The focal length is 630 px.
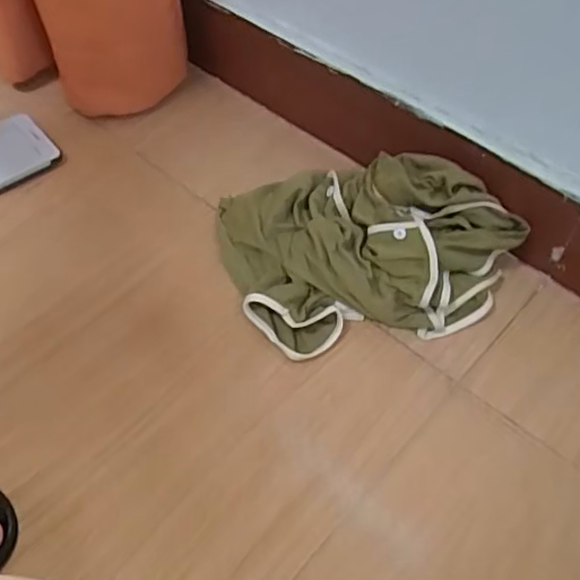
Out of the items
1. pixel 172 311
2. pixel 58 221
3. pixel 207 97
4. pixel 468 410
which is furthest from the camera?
pixel 207 97

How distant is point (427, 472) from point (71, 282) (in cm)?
41.3

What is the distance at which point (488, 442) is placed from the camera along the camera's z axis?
56.4 centimetres

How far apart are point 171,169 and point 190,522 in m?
0.42

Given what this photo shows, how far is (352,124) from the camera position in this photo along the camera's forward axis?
2.512 ft

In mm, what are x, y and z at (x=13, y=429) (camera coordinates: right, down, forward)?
(-256, 128, 584)

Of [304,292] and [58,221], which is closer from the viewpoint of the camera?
[304,292]

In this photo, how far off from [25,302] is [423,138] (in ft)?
1.49

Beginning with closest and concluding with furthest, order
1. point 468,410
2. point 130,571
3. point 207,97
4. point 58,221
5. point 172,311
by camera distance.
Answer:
1. point 130,571
2. point 468,410
3. point 172,311
4. point 58,221
5. point 207,97

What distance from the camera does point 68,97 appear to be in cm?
83.9

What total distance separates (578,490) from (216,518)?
30.7 centimetres

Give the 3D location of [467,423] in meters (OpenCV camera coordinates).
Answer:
(0.162, 0.121, 0.576)

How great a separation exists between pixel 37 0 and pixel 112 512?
1.919 feet

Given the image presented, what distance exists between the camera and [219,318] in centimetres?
64.5

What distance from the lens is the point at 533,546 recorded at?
0.51 meters

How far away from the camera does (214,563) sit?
0.51 meters

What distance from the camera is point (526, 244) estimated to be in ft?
2.17

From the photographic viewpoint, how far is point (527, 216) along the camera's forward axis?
64.4cm

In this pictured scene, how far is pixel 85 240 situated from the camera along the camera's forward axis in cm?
71.8

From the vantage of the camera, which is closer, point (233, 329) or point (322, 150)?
point (233, 329)

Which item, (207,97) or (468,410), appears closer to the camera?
(468,410)

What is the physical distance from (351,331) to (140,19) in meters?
0.42

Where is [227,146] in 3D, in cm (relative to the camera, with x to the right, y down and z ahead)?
(-7.9, -18.2, 80.1)
